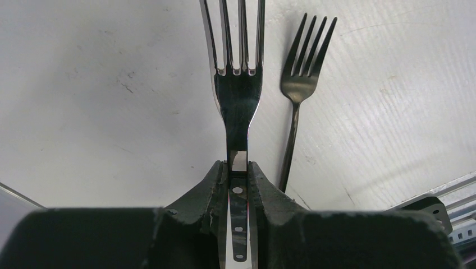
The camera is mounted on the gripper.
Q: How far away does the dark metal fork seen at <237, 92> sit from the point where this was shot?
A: 111 mm
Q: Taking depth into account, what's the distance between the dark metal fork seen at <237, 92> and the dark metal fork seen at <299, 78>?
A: 80 mm
